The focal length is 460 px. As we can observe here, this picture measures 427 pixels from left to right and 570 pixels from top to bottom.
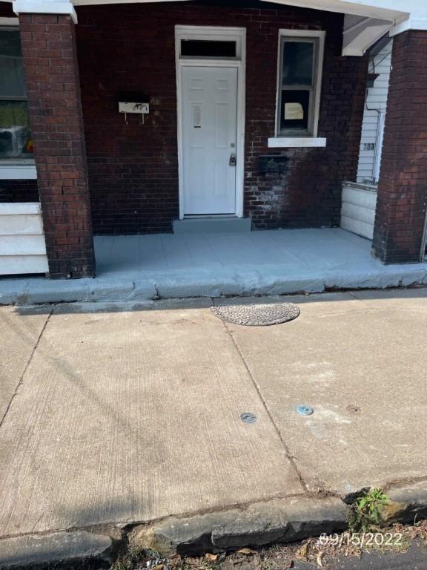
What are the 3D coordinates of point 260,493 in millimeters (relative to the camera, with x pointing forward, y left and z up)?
(2408, -246, -1087)

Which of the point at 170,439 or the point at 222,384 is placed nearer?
the point at 170,439

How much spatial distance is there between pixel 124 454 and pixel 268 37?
6374 millimetres

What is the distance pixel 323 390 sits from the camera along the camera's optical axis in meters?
3.37

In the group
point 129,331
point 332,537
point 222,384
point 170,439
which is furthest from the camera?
point 129,331

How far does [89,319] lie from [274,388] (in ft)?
6.84

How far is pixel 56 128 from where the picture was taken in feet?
15.4

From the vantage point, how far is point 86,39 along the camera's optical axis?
21.2 ft

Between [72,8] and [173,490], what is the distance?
4.43 meters

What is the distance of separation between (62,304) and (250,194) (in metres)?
3.76

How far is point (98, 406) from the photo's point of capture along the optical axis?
315 centimetres

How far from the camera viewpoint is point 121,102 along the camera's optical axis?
6.67m

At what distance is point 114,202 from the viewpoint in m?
7.12

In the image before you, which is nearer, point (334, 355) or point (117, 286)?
point (334, 355)

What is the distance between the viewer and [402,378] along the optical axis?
3516 mm

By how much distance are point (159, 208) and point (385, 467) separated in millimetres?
5485

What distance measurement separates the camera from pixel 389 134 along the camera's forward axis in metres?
5.45

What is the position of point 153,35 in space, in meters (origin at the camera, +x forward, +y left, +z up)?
(6.54, 0.85, 3.53)

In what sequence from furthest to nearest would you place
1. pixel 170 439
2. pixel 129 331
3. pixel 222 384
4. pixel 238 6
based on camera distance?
pixel 238 6, pixel 129 331, pixel 222 384, pixel 170 439

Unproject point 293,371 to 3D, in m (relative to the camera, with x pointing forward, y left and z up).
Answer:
(3.62, -0.63, -0.68)

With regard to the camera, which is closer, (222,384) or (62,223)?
(222,384)

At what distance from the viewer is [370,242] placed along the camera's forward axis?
6.79m

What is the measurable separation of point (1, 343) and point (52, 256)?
51.4 inches
